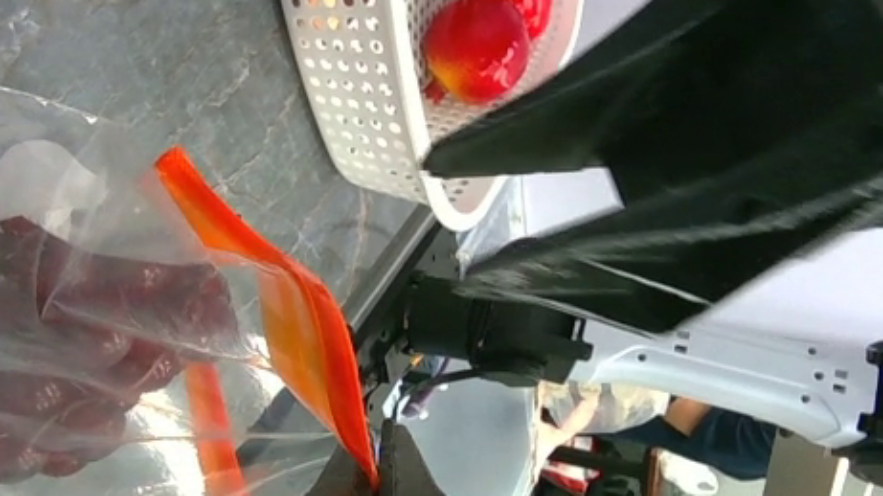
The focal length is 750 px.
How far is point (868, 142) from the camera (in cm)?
17.7
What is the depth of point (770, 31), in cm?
21.2
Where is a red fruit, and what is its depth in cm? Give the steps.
Pixel: (477, 43)
Edge pixels: (424, 48), (527, 48)
Apparent size = 527 - 424 = 103 px
True size ≈ 7.5 cm
Depth = focal length · true size / apparent size = 750 · 7.5 / 103 = 54.6 cm
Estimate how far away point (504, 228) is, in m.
0.817
